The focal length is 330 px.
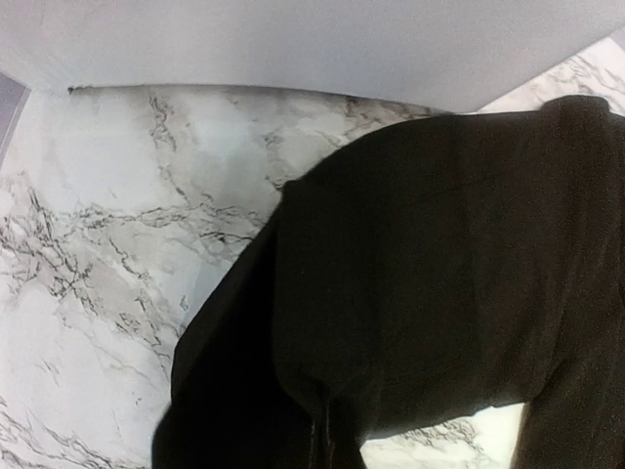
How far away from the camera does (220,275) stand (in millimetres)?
164

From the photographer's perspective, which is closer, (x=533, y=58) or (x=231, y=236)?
(x=533, y=58)

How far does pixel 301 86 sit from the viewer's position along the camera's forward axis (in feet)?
0.497

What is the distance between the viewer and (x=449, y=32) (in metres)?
0.093

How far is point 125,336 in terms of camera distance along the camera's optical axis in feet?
0.513

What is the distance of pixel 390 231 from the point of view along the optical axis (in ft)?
0.557

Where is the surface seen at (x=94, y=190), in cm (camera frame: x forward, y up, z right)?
(16.1, 3.0, -13.2)

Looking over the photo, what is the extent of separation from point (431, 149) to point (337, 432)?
15.6 centimetres

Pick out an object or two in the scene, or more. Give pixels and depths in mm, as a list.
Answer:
- black cloth (420, 283): 168 mm

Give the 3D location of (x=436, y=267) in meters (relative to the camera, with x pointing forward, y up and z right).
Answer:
(0.170, -0.014, 0.063)

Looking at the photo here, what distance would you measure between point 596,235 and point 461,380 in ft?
0.472

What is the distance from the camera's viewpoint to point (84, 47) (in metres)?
0.106

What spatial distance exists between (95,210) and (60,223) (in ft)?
0.093

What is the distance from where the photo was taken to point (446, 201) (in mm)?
175

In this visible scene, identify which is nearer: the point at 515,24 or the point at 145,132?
the point at 515,24

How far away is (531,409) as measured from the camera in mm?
170

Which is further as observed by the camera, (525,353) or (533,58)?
(525,353)

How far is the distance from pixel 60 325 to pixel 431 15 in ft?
0.783
